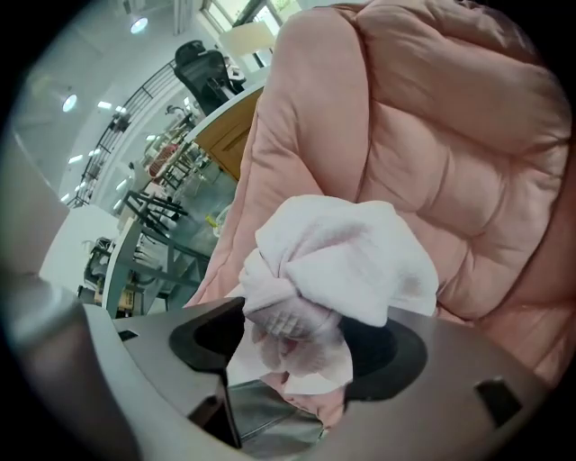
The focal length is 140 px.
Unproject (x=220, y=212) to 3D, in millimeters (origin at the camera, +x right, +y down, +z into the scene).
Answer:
(-589, -176, 1077)

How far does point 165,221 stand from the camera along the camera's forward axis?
1693 mm

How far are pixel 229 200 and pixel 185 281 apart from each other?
2.370ft

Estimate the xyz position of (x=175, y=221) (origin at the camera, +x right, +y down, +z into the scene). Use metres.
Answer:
(-1.490, -0.141, 1.464)

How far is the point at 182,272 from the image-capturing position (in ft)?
3.090

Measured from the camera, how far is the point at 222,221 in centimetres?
102.3

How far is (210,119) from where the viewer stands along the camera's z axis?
57.6cm

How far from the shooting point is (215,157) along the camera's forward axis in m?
0.480

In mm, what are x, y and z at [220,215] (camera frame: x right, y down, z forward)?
(-564, -139, 1033)

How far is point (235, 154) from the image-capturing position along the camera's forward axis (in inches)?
20.55

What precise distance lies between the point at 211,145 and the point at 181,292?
1.123m

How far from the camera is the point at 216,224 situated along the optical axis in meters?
0.975

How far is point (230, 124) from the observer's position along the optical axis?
433 millimetres

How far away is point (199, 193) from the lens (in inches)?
58.77
